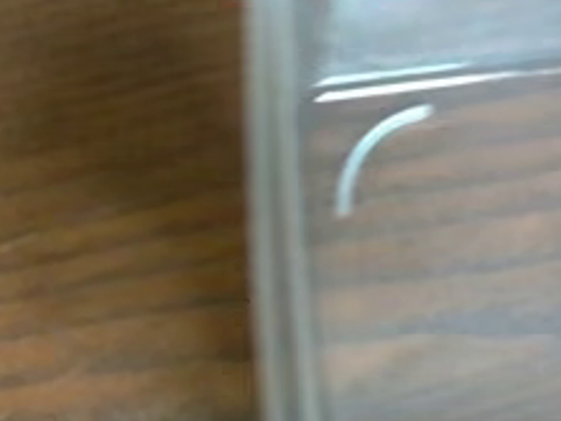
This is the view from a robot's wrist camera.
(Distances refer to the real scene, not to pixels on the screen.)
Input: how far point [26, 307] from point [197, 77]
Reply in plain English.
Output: roughly 0.082 metres
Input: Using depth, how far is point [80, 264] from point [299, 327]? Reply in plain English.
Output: Somewhere around 0.065 metres.
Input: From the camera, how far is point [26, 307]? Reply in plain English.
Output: About 0.230 metres.
